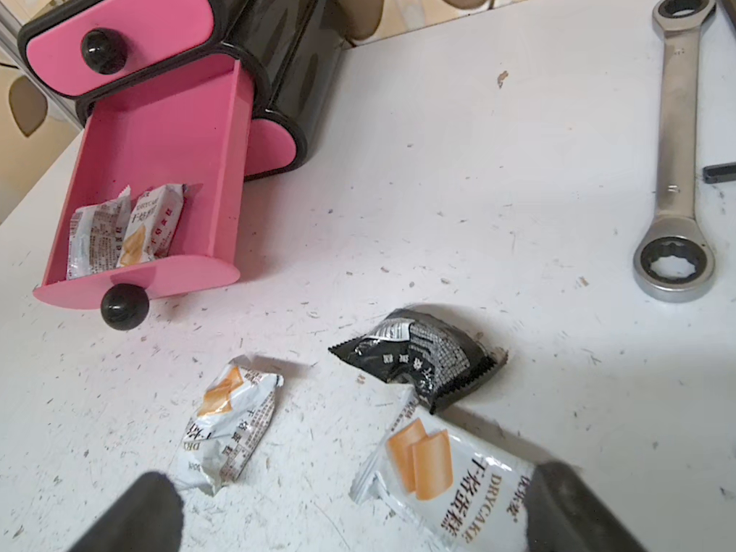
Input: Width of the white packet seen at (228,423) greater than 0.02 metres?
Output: Yes.
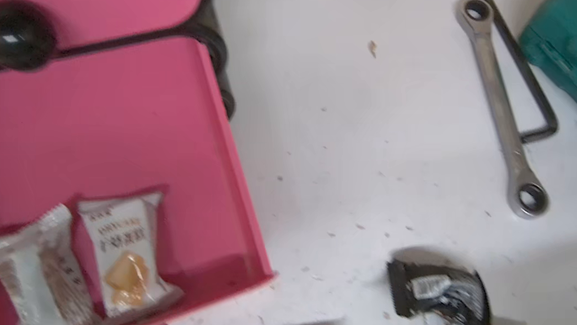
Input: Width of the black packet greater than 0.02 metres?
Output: Yes.
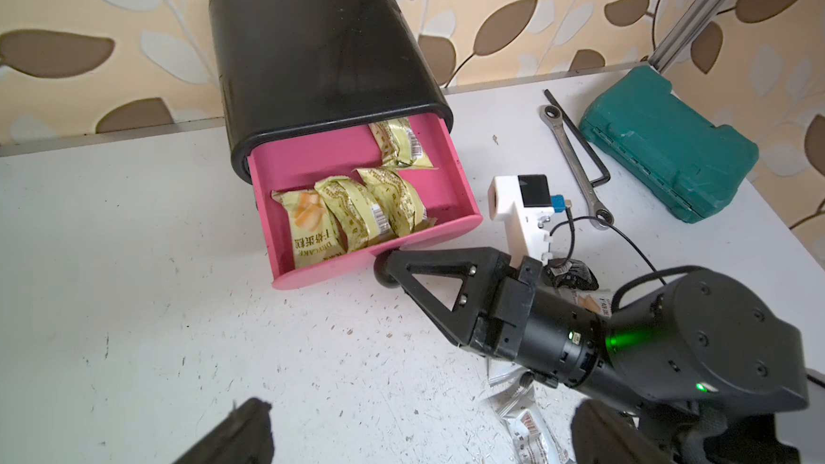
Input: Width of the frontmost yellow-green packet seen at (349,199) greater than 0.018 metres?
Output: Yes.
